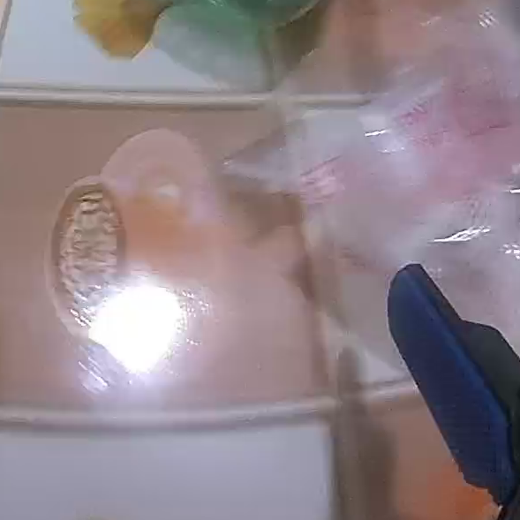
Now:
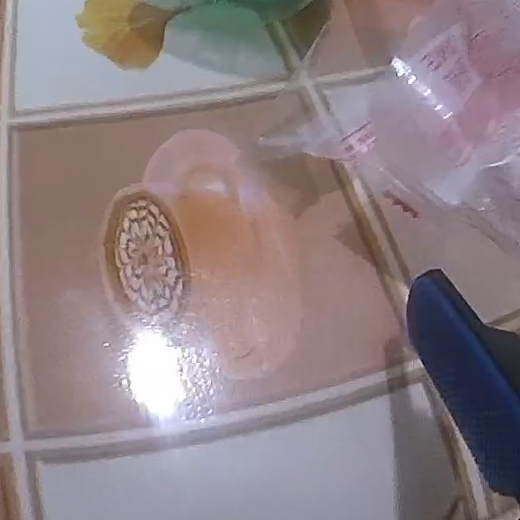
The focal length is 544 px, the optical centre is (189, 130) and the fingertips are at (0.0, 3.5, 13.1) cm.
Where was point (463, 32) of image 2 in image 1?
[451, 83]
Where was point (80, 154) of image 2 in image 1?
[48, 137]
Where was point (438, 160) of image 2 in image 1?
[395, 213]
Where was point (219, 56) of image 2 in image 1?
[203, 56]
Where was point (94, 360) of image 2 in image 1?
[20, 339]
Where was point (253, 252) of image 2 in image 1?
[192, 265]
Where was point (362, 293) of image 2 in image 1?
[288, 326]
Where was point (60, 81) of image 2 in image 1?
[44, 59]
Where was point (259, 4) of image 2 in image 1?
[252, 9]
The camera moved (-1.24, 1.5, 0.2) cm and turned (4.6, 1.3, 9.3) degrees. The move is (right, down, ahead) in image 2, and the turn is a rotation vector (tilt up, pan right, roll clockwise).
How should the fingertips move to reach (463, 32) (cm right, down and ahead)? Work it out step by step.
Match in image 1: (451, 83)
Lens distortion: too large to triangulate
Estimated depth: about 13.3 cm
Right of the camera: about 7.5 cm
Down from the camera: about -2.7 cm
Offset = (right, down, depth) - fingertips = (7.5, -2.7, 13.3) - (0.0, 3.5, 13.1) = (7.5, -6.2, 0.2) cm
Between the fingers? no
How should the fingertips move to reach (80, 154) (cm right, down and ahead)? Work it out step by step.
Match in image 1: (48, 137)
Lens distortion: small
Corrected for the turn = (48, 137) rotated by (-4.6, -1.3, -9.3) degrees = (41, 205)
Disparity in y = 205 - 154 = 51 px
Pixels from centre = 205 - 130 = 75 px
Depth = (focal length * move down - pixels from centre * move ahead) / disparity = (544 * 1.5 - 75 * 0.2) / 51 = (816 - 15) / 51 = 801 / 51 = 15.7 cm
Right of the camera = (x - centre x) * depth / focal length = (80 - 189) * 15.7 / 544 = -3.1 cm
Down from the camera = (y - centre y) * depth / focal length = (154 - 130) * 15.7 / 544 = 0.7 cm
Offset = (right, down, depth) - fingertips = (-3.1, 0.7, 15.7) - (0.0, 3.5, 13.1) = (-3.1, -2.8, 2.6) cm
Between the fingers? no
